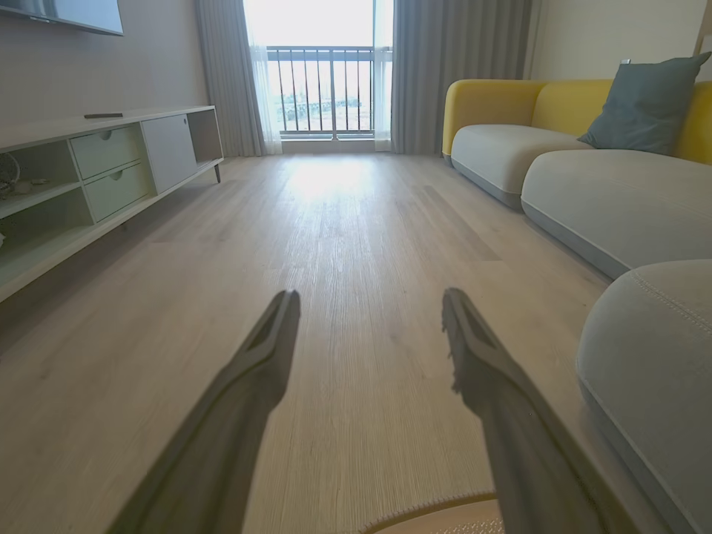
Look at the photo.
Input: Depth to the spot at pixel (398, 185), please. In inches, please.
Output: roughly 96.0 inches
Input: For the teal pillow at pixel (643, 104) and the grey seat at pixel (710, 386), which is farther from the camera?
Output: the teal pillow
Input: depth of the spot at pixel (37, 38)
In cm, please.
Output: roughly 143.3 centimeters
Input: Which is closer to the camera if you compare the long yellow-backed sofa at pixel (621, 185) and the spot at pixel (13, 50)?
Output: the long yellow-backed sofa at pixel (621, 185)
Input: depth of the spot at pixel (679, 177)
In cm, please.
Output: roughly 104.3 centimeters
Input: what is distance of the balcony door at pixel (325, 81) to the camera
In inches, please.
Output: roughly 138.0 inches
